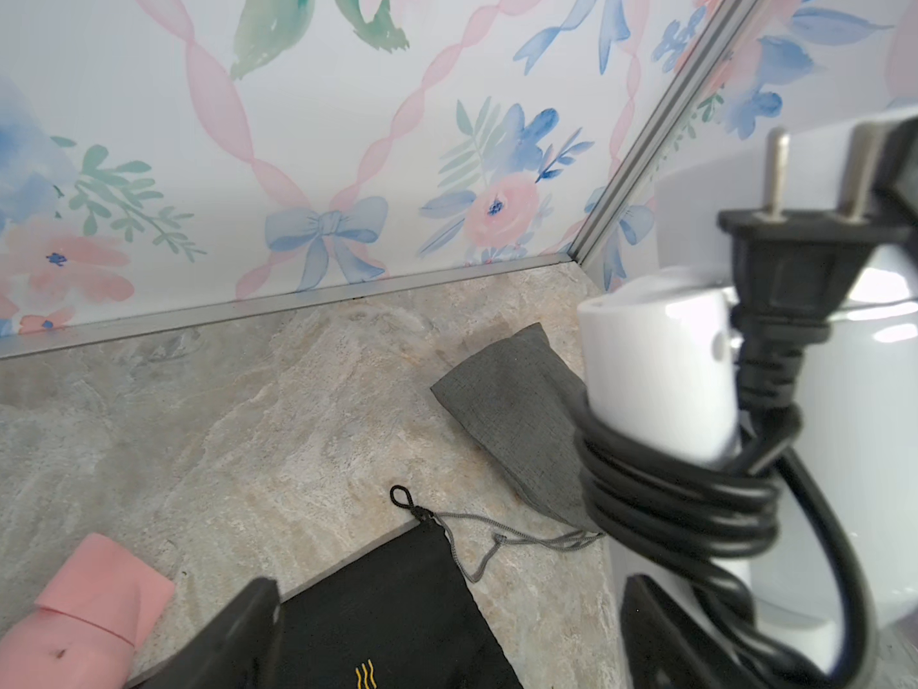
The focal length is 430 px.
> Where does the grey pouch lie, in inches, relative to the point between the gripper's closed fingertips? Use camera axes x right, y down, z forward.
2.7, 0.4, 13.8
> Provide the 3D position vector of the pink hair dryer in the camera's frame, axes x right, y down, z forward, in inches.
-8.0, 5.7, 9.0
